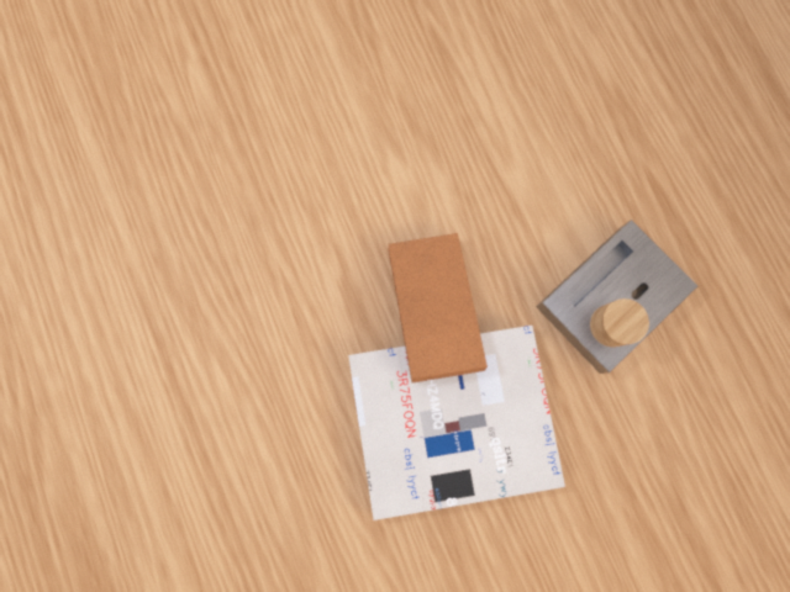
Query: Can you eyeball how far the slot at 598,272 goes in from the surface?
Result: 0.010m.
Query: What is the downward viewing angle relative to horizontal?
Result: 81 degrees.
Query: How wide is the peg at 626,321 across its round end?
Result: 0.029m.
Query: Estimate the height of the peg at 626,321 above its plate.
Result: 0.024m.
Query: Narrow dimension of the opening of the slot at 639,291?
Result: 0.006m.
